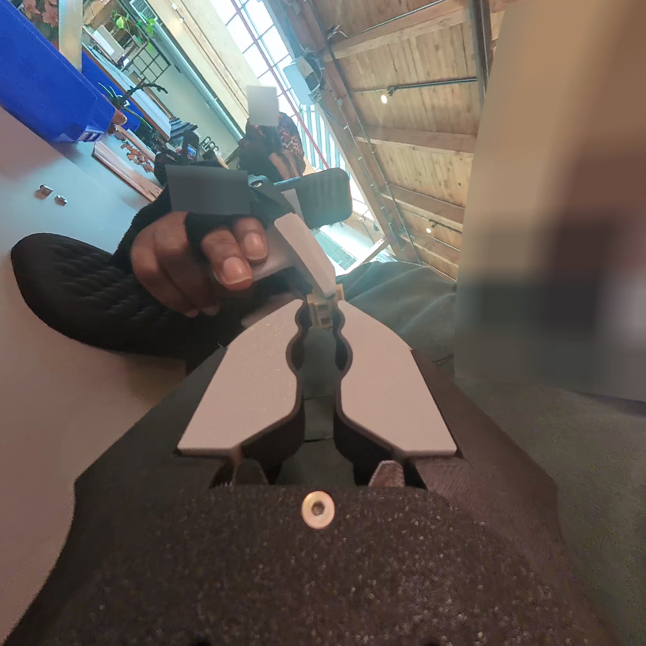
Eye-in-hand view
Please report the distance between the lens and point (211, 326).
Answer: ~0.32 metres
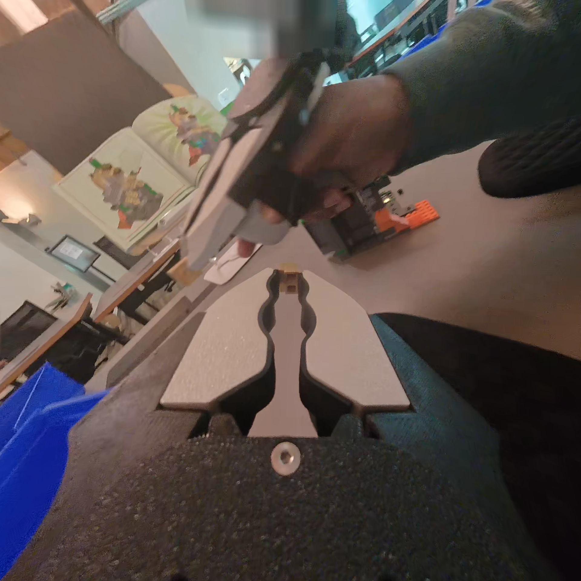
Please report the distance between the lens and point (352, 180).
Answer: ~0.18 metres
